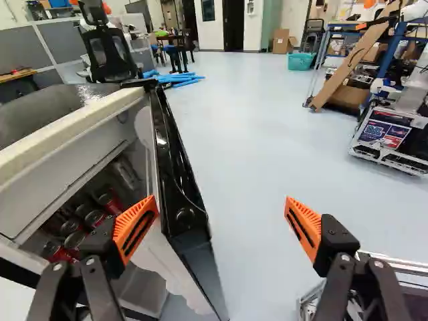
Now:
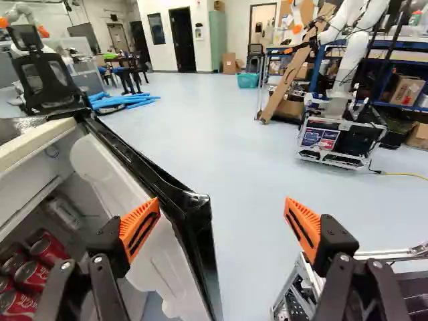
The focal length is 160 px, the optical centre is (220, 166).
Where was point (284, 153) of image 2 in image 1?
[333, 147]
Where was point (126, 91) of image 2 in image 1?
[173, 70]
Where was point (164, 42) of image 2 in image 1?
[213, 18]
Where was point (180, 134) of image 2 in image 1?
[221, 115]
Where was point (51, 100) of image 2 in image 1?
[112, 74]
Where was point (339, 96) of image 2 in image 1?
[417, 86]
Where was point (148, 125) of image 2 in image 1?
[191, 104]
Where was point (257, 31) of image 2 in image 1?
[318, 4]
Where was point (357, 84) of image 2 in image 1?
out of view
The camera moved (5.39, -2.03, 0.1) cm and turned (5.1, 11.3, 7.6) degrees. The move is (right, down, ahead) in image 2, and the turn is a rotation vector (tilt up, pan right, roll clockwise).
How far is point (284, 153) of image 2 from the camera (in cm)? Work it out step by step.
In image 1: (333, 147)
Lens distortion: small
Without the rotation = (333, 147) rotated by (-5.1, -11.3, -7.6) degrees = (288, 151)
Parallax in x = 288 - 284 = 4 px, too small to triangulate
Depth ~ 169.5 cm
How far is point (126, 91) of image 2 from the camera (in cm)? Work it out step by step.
In image 1: (173, 70)
Lens distortion: small
Without the rotation = (173, 70) rotated by (-5.1, -11.3, -7.6) degrees = (127, 90)
Parallax in x = 127 - 126 = 1 px, too small to triangulate
Depth ~ 358.5 cm
